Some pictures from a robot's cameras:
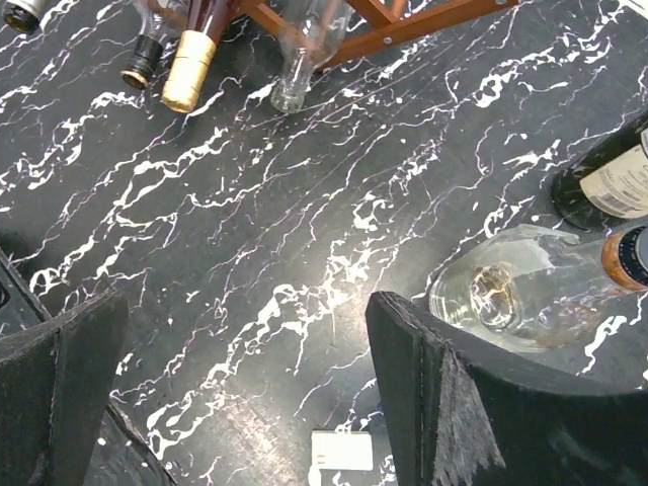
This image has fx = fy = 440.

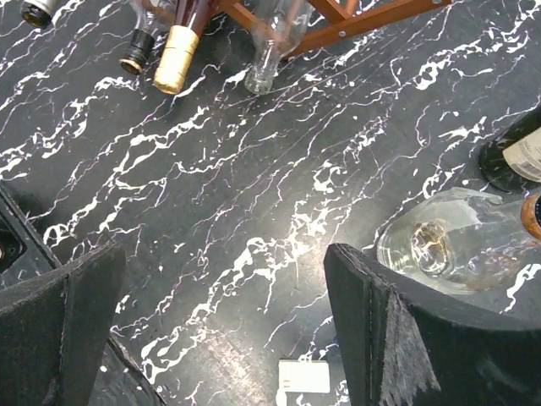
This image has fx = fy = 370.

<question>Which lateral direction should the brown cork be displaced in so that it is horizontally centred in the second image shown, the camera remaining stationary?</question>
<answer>left</answer>
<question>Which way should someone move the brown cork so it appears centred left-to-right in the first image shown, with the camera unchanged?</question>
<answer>left</answer>
